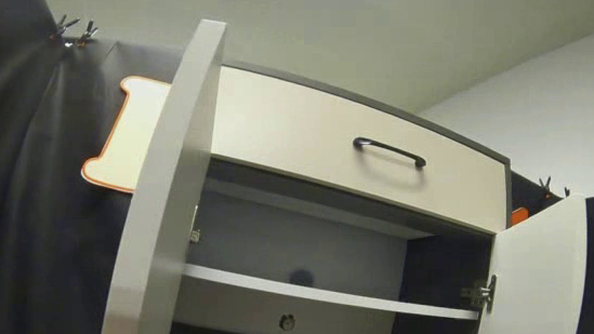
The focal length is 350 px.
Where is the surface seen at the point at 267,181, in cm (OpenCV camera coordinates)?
(-3.6, 2.0, 42.9)

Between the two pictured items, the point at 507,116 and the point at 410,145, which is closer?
the point at 410,145

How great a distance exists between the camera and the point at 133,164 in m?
0.637

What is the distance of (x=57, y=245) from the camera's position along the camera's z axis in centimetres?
54.0

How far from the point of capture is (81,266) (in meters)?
0.548

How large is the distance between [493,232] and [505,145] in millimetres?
1648

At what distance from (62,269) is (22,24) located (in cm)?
58.2

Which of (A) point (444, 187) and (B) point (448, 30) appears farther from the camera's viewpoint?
(B) point (448, 30)

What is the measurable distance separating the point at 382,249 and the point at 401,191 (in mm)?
295

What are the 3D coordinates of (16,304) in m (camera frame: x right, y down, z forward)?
(-0.522, 0.265, 0.438)

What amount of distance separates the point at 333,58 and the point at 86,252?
6.529 ft

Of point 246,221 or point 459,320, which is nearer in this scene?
point 459,320

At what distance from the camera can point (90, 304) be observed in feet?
1.736

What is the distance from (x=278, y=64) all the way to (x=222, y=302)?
198.8cm

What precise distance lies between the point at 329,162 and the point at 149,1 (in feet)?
6.368

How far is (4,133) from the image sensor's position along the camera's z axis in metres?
0.486

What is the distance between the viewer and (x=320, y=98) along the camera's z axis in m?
0.470

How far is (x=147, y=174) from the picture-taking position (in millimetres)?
133

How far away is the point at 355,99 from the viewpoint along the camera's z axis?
0.489m

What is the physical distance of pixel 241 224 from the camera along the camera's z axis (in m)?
0.625

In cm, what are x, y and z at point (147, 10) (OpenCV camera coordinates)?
(-84.8, -114.8, 179.6)

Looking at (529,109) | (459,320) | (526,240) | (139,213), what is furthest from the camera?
(529,109)

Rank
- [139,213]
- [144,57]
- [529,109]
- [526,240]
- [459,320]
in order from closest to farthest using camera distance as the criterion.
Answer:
[139,213], [526,240], [459,320], [144,57], [529,109]
